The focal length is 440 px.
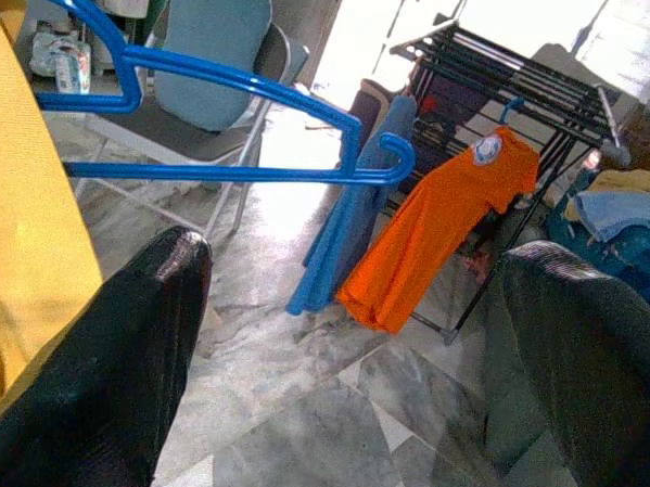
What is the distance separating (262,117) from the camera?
1.20 meters

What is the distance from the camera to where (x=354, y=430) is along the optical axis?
104.1cm

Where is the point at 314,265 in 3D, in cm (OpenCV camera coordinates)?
(-2.5, 5.2, 104.6)

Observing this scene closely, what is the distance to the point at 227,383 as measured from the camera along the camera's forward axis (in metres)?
1.02

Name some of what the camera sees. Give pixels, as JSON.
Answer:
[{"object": "hanger", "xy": [239, 79]}]

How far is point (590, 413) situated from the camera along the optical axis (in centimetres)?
7.1

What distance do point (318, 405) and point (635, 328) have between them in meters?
1.07

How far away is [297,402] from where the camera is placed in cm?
104.9

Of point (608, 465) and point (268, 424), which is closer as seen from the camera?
point (608, 465)

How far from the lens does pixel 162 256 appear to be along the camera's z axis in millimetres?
80

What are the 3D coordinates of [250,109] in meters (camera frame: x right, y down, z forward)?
(-0.222, -0.399, 1.299)

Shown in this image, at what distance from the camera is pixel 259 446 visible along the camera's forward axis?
0.94 m

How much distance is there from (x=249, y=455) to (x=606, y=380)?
0.96 metres

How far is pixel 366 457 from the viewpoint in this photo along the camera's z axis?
99.4cm

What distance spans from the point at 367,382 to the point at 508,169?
0.64 m

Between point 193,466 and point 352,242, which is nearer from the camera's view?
point 193,466

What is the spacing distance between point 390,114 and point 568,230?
24.57 inches
